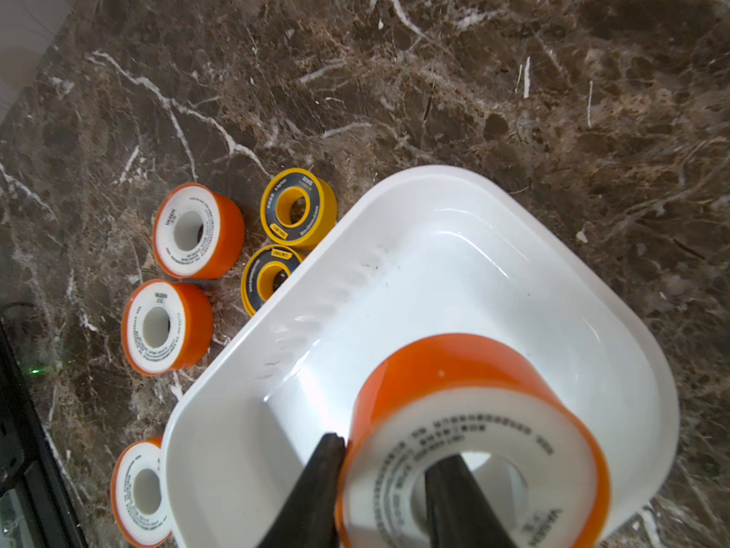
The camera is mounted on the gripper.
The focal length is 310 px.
- For a two-finger grasp, how wide is the white-and-orange spool @ column 169, row 313, in centimeters? Answer in JSON.
- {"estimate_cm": 7.8}
- How far off is the white-and-orange spool @ column 169, row 313 from whoever took this picture, in centimeters? Answer in JSON.
- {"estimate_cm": 24.7}
